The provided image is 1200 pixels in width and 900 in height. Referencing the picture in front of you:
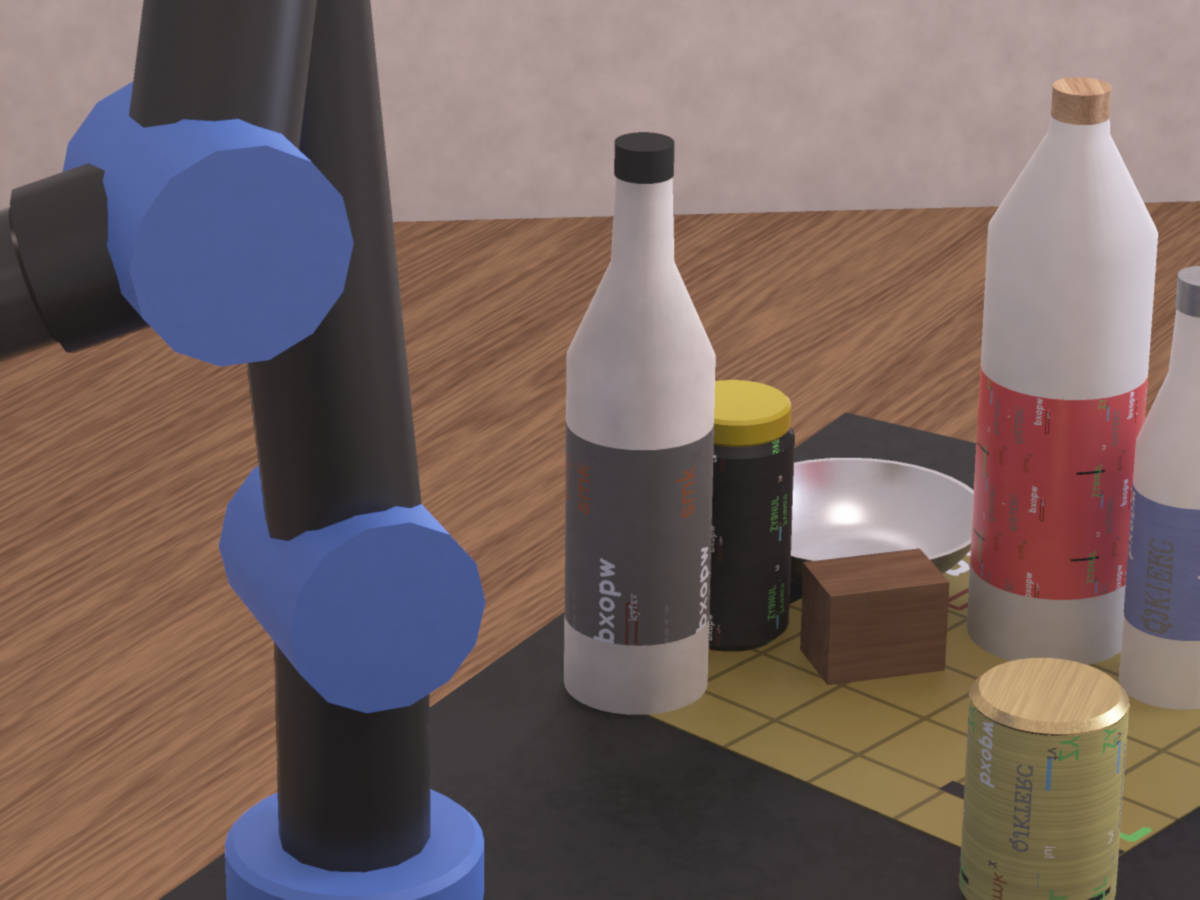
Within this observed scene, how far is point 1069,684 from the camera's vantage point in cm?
181.4

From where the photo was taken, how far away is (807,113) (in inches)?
193.72

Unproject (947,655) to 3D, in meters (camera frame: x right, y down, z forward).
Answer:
(0.187, 0.110, 2.087)

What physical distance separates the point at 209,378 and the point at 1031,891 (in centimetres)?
272.2

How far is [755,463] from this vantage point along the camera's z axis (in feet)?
6.692

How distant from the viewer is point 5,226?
1567 mm

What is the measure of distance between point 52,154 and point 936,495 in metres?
2.795

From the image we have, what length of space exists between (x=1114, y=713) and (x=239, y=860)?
16.19 inches

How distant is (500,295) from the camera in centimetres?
468.8

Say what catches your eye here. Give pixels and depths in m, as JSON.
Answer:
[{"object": "jar", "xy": [750, 516], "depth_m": 2.051}, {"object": "bottle", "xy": [1061, 392], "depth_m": 2.012}]

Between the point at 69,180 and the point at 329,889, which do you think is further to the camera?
the point at 329,889

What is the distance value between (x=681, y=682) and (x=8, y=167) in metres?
2.962

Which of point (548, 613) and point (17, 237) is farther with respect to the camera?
point (548, 613)

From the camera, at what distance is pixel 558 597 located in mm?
3919

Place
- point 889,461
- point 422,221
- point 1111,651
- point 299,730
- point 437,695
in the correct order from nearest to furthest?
point 299,730, point 1111,651, point 889,461, point 437,695, point 422,221

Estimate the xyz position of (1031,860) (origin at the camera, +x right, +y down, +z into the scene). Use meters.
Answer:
(0.200, 0.191, 1.804)

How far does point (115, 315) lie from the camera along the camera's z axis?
1564 mm

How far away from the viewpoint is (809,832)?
75.14 inches
